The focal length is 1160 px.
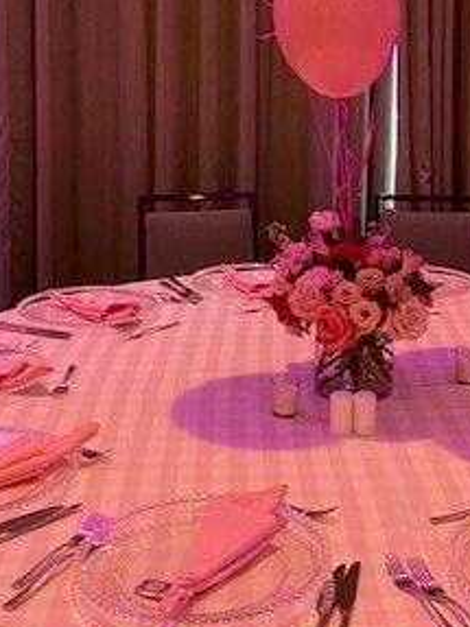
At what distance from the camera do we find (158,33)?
3649 millimetres

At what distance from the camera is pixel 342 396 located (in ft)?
5.98

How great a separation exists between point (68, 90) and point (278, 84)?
685mm

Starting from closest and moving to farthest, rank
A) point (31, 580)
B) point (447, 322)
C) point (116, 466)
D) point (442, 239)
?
1. point (31, 580)
2. point (116, 466)
3. point (447, 322)
4. point (442, 239)

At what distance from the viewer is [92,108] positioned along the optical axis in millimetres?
3765

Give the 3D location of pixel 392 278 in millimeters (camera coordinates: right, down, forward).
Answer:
(245, -54, 1797)

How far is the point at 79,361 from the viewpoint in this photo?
2164 millimetres

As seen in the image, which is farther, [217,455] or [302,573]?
[217,455]

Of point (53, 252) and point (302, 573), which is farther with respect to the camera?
point (53, 252)

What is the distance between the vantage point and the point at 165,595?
4.41 ft

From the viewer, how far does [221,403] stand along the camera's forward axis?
195cm

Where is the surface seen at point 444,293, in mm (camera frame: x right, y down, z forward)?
(469, -43, 2572)

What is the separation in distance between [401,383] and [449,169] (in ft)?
6.47

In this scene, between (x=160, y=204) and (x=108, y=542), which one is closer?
(x=108, y=542)

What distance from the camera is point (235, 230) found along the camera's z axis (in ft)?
10.5

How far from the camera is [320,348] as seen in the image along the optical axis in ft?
6.75

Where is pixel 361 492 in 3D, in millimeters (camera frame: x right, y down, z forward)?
(175, 243, 1615)

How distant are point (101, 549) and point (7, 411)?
0.56 m

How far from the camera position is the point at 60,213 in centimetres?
382

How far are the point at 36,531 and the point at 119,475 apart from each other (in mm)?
193

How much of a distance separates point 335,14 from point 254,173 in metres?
1.87

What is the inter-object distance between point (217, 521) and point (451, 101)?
2642 mm

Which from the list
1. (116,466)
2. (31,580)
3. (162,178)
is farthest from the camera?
(162,178)
